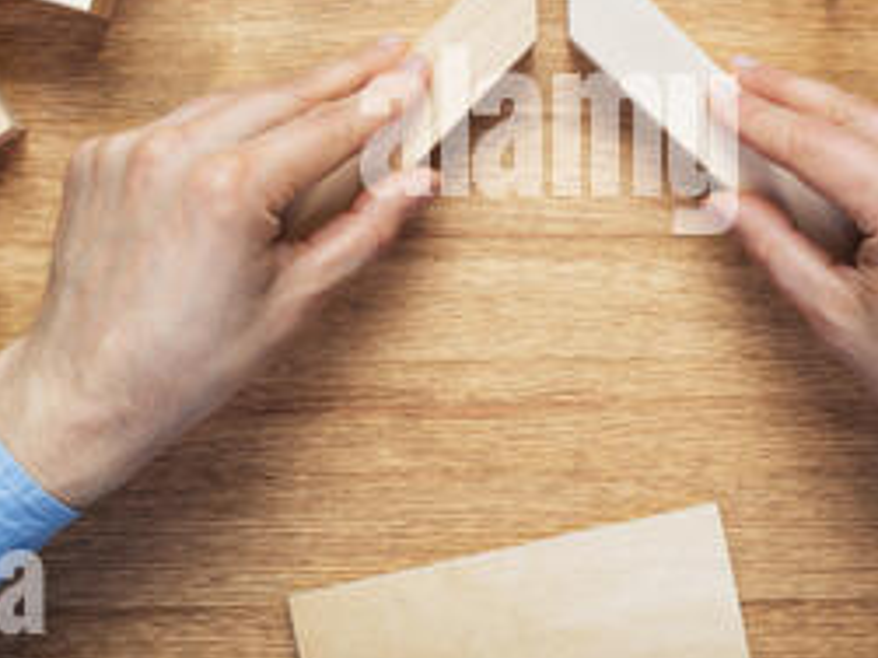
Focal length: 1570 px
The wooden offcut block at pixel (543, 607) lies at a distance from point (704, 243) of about fourteen centimetres.
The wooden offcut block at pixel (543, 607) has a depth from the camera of fifty-six centimetres.
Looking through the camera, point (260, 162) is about fifty-two centimetres away.
